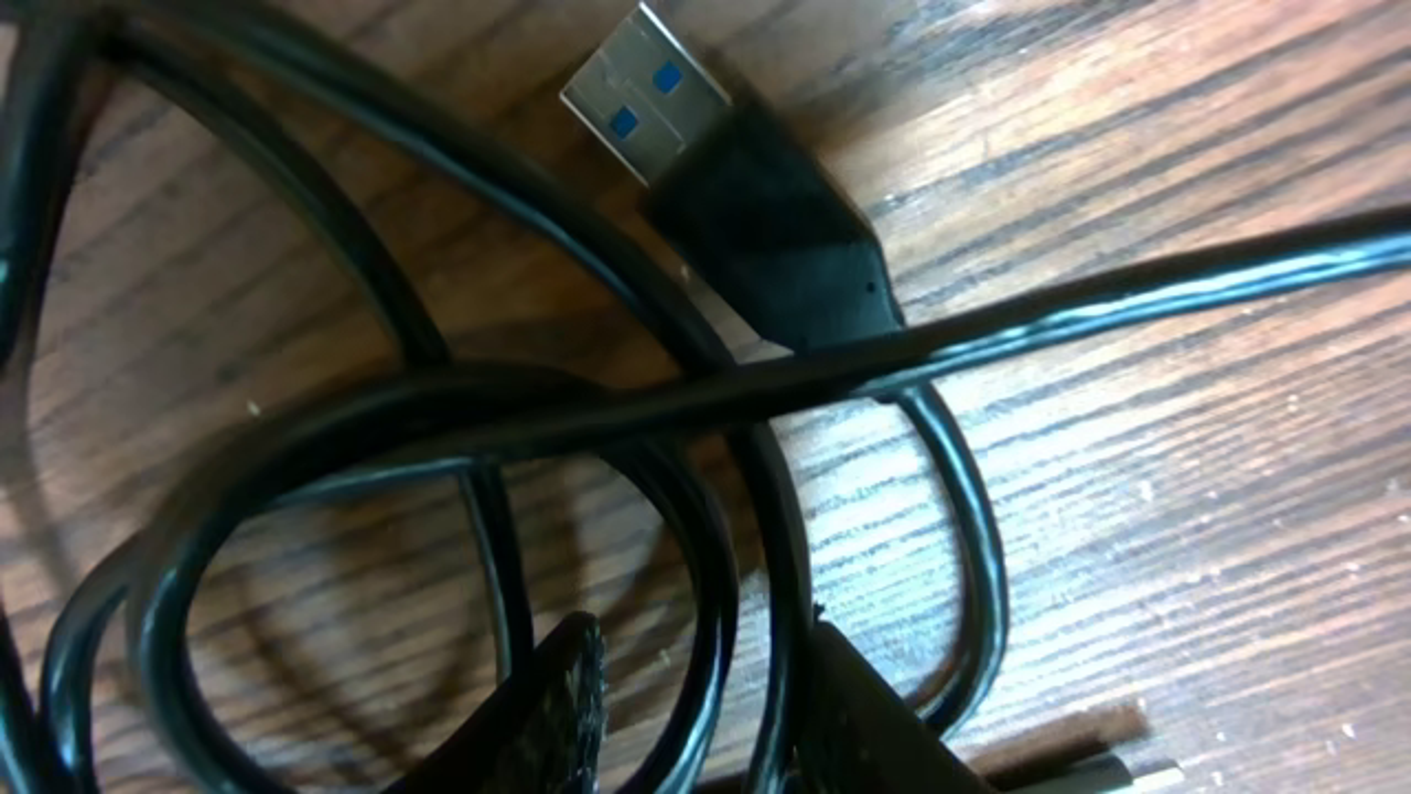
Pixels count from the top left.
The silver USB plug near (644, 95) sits 7.3 centimeters from the camera.
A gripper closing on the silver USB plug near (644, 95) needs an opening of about 1.3 centimeters.
